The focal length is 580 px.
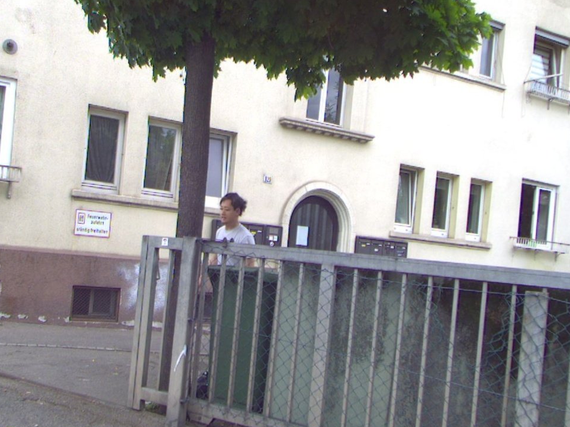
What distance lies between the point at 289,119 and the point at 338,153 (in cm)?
117

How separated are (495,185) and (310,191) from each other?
425 cm

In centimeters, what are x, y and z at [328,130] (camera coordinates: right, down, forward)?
(69, -127, 964)

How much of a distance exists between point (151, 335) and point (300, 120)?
3.95m

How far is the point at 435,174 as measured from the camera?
10.9 metres

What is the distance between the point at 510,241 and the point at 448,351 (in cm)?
935

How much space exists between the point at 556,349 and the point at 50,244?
6288 mm

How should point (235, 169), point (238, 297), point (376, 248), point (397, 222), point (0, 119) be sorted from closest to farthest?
point (238, 297)
point (0, 119)
point (235, 169)
point (376, 248)
point (397, 222)

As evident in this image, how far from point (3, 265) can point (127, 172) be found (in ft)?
6.73

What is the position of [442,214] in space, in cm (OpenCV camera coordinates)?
(342, 5, 1324)

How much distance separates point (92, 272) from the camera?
25.2 feet

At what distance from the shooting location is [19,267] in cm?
719

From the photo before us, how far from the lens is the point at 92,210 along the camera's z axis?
780cm

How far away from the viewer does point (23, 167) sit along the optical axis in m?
7.34

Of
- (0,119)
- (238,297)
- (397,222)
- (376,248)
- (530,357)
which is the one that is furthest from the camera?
(397,222)

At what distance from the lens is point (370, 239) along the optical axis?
32.9ft

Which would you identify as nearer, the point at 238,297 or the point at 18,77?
the point at 238,297

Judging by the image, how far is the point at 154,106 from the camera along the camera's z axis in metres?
8.25

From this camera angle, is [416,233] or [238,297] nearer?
[238,297]

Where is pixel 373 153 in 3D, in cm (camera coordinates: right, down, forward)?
(148, -97, 1021)

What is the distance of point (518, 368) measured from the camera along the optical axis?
3.14 m

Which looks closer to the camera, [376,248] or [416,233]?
[376,248]

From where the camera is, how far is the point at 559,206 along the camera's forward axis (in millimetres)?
12722
